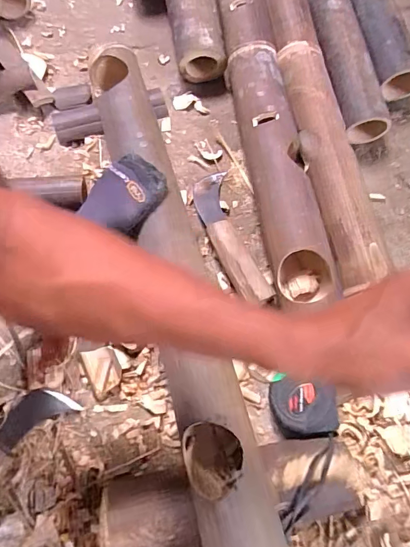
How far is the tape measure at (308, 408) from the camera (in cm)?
49.0
